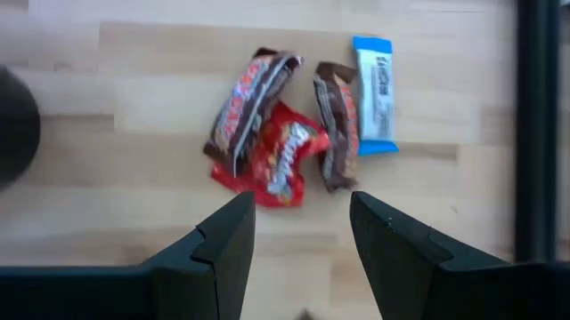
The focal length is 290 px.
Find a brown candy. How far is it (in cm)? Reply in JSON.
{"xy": [335, 75], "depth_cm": 21.4}
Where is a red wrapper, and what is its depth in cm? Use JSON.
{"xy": [294, 138], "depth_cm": 21.1}
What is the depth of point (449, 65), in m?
0.236
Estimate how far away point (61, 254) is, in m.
0.222
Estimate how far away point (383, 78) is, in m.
0.222
